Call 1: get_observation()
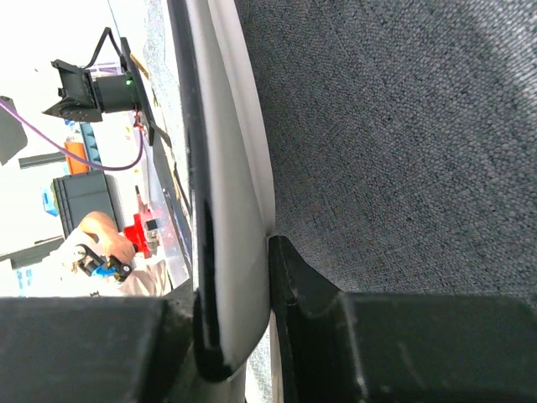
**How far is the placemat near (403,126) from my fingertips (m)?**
0.078

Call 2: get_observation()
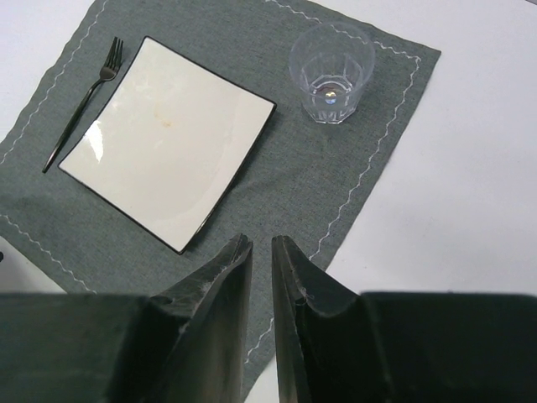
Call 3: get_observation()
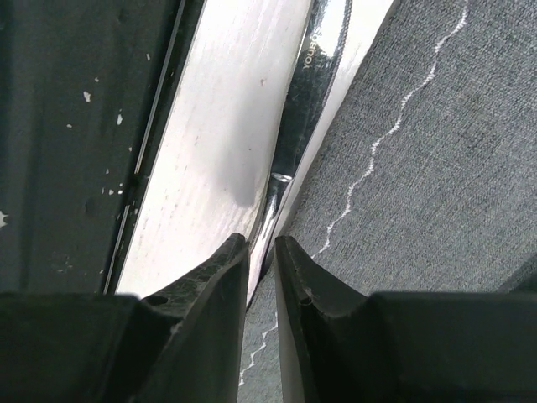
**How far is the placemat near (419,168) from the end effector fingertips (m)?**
0.078

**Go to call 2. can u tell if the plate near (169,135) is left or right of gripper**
left

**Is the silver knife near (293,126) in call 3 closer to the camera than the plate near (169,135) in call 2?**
Yep.

